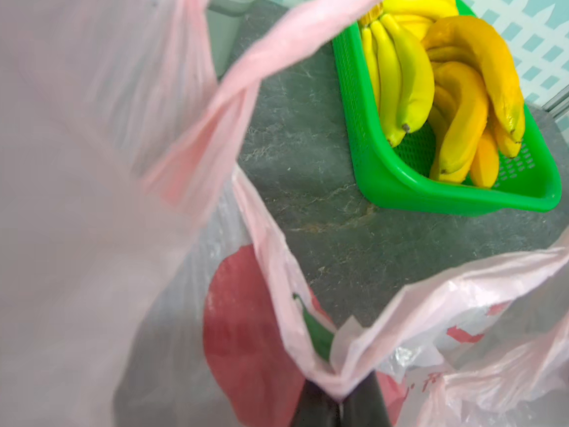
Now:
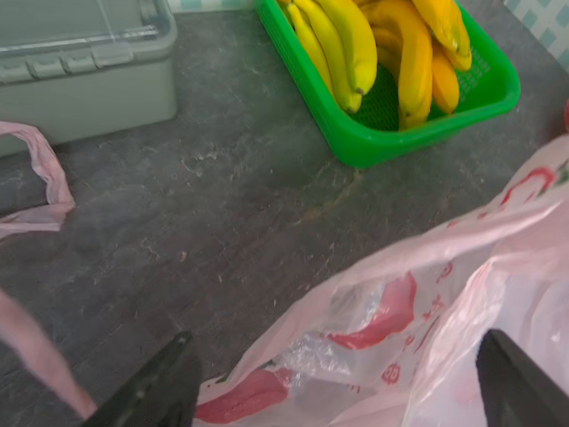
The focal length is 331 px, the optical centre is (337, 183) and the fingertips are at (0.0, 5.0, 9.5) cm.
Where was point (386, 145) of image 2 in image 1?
[413, 187]
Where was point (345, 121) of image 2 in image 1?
[383, 145]
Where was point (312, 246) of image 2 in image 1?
[302, 260]
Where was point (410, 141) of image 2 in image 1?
[439, 194]
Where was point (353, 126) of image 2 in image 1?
[389, 154]
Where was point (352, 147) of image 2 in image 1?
[377, 179]
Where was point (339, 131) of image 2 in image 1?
[372, 155]
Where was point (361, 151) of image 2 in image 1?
[384, 188]
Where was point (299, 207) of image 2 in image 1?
[303, 215]
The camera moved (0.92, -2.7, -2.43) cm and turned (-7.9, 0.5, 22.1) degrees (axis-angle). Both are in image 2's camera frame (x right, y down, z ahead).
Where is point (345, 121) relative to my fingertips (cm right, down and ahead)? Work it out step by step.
In image 1: (383, 145)
Lens distortion: small
Corrected for the turn = (383, 145) rotated by (7.9, -0.5, -22.1) degrees = (354, 84)
Disparity in y = 84 - 121 = -37 px
Pixels from centre = 84 - 183 = -99 px
Depth = (focal length * move down - pixels from centre * move ahead) / disparity = (331 * (-2.7) - (-99) * (-2.43)) / (-37) = (-893.7 - 240.57) / (-37) = -1134.27 / (-37) = 30.7 cm
Right of the camera ~ 0.7 cm
Down from the camera ~ -5.4 cm
Offset = (right, down, depth) - fingertips = (0.7, -5.4, 30.7) - (0.0, 5.0, 9.5) = (0.7, -10.4, 21.2) cm
Between the fingers? no
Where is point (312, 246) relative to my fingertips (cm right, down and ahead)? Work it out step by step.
In image 1: (302, 260)
Lens distortion: small
Corrected for the turn = (302, 260) rotated by (7.9, -0.5, -22.1) degrees = (322, 222)
Disparity in y = 222 - 246 = -24 px
Pixels from centre = 222 - 183 = 39 px
Depth = (focal length * move down - pixels from centre * move ahead) / disparity = (331 * (-2.7) - 39 * (-2.43)) / (-24) = (-893.7 - (-94.77)) / (-24) = -798.93 / (-24) = 33.3 cm
Right of the camera ~ -2.6 cm
Down from the camera ~ 5.9 cm
Offset = (right, down, depth) - fingertips = (-2.6, 5.9, 33.3) - (0.0, 5.0, 9.5) = (-2.6, 0.9, 23.8) cm
Between the fingers? no
